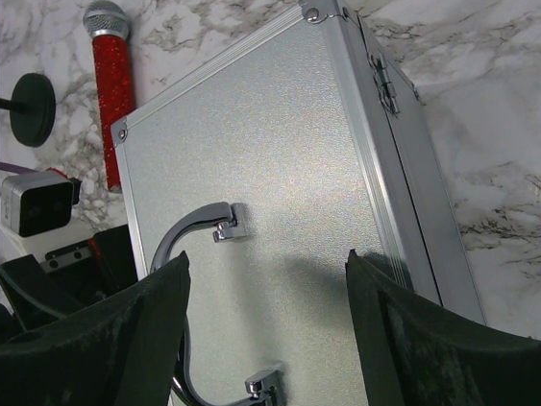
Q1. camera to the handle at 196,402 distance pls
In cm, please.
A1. 15.5 cm.

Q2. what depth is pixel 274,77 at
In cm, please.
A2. 17.3 cm.

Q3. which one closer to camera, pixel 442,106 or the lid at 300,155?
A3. The lid at 300,155.

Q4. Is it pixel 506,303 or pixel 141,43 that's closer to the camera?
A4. Pixel 506,303.

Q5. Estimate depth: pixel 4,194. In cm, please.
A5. 27.9 cm.

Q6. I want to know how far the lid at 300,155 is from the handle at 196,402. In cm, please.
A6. 11.4 cm.

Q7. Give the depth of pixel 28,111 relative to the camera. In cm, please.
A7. 60.0 cm.

